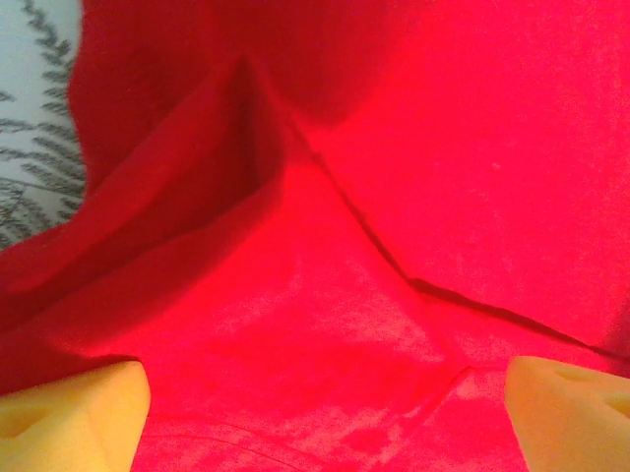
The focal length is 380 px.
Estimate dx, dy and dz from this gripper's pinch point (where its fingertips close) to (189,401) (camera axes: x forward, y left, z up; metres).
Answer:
(0.032, 0.044, -0.020)

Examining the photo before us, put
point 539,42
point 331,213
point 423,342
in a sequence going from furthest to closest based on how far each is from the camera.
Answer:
point 539,42 → point 423,342 → point 331,213

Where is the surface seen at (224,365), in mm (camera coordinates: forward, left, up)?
(131, 32, -44)

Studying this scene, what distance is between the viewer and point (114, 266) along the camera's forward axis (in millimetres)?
110

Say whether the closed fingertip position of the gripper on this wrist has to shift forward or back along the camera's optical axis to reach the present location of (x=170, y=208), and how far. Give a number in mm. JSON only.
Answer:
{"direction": "forward", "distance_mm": 23}

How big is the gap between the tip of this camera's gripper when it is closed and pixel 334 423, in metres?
0.083

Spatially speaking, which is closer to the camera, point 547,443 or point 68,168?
point 547,443

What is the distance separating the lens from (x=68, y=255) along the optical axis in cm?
10.1

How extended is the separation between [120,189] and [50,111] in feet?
0.094

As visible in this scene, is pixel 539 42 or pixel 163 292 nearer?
pixel 163 292

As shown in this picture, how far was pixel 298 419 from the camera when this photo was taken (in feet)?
0.502

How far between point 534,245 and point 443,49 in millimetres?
147

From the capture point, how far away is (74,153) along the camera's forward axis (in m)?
0.110

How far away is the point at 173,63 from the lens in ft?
0.382

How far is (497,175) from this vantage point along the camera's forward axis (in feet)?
0.712

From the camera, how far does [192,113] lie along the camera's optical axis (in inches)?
4.54

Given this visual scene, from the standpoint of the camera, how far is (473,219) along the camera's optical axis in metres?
0.213

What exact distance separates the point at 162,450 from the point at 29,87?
119 mm

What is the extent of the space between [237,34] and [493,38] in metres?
0.138

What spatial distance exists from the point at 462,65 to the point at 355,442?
18.7 cm

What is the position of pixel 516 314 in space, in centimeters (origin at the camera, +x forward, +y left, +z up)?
(26.1, -13.6, -5.3)

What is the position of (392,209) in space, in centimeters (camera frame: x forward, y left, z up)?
(18.2, -3.5, 1.3)

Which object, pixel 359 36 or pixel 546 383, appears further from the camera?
pixel 359 36

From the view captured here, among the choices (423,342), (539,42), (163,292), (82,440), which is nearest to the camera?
(82,440)

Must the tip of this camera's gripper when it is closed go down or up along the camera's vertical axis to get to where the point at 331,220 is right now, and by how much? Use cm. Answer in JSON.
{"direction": "up", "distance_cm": 4.0}

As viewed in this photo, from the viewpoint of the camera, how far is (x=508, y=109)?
0.212 meters

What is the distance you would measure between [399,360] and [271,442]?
6.6cm
